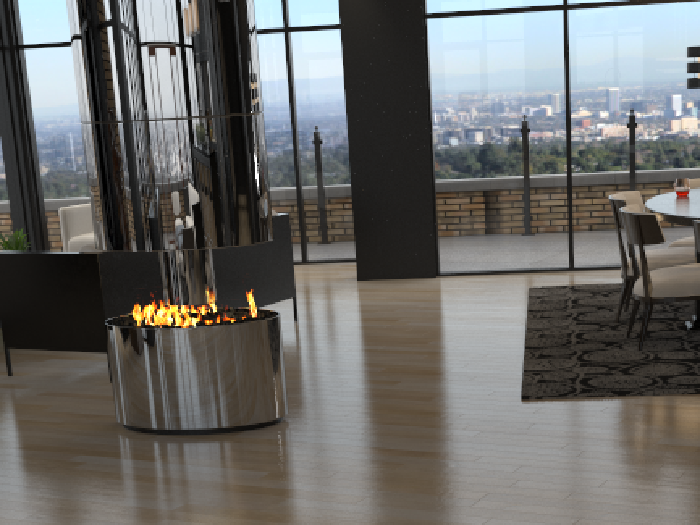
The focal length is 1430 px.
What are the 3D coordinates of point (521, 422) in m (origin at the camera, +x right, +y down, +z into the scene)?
(0.82, 0.75, 6.75)

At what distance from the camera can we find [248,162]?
22.4 feet

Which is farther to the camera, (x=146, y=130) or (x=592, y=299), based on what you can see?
(x=592, y=299)

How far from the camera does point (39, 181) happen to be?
44.4 ft

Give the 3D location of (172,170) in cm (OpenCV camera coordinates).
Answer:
(-81, -41, 675)

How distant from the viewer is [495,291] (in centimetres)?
1087

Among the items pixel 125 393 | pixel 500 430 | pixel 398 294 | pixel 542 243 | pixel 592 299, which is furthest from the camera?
pixel 542 243

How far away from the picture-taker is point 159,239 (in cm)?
681

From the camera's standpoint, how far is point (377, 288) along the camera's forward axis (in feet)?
37.5

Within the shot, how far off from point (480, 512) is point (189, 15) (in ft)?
8.83

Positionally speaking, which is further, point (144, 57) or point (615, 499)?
point (144, 57)

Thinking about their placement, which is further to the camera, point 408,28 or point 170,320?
point 408,28

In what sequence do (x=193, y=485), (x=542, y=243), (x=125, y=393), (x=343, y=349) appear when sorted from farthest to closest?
(x=542, y=243) > (x=343, y=349) > (x=125, y=393) > (x=193, y=485)

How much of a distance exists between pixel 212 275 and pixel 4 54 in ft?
22.7

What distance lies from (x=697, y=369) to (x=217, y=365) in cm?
260

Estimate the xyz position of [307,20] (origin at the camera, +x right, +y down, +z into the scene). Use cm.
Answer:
(-36, -207, 1298)

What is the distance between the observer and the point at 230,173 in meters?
6.79

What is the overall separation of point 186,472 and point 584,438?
179 cm

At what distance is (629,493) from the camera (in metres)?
5.49

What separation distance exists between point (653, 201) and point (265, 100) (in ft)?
16.3

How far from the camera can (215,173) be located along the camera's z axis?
6766 millimetres

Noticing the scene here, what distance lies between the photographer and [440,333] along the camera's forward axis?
926 cm

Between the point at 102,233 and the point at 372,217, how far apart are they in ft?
16.4
